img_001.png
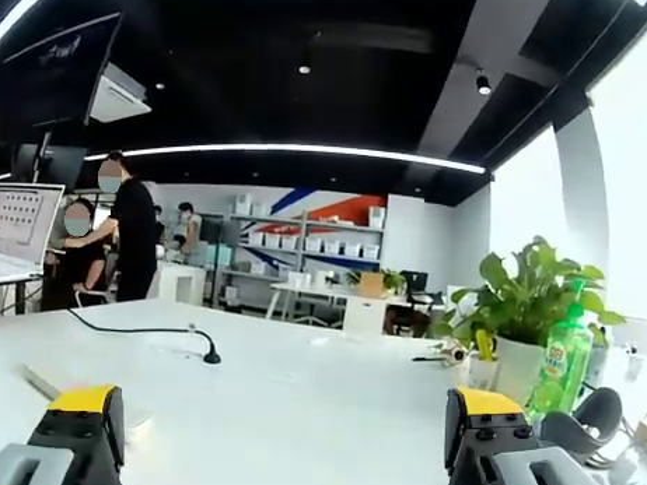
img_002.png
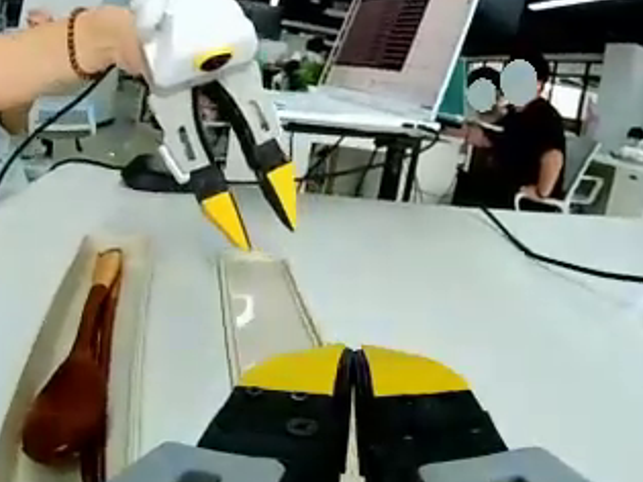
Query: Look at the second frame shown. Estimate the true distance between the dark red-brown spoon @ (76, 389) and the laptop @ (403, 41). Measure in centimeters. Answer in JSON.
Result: {"value_cm": 63.9}
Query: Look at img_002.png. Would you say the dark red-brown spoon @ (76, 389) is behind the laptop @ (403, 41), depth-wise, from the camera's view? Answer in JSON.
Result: {"value": false}
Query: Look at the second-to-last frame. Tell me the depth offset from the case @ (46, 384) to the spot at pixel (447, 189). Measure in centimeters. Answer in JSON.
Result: {"value_cm": 503.7}
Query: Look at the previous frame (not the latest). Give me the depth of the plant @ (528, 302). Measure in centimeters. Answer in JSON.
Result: {"value_cm": 50.6}
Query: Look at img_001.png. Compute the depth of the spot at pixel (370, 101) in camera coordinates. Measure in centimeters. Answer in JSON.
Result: {"value_cm": 313.4}
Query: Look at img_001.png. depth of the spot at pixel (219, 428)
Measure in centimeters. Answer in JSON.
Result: {"value_cm": 31.4}
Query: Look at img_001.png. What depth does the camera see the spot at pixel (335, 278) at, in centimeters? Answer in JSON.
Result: {"value_cm": 338.8}
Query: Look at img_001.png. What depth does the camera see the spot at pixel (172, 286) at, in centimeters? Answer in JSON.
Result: {"value_cm": 340.2}
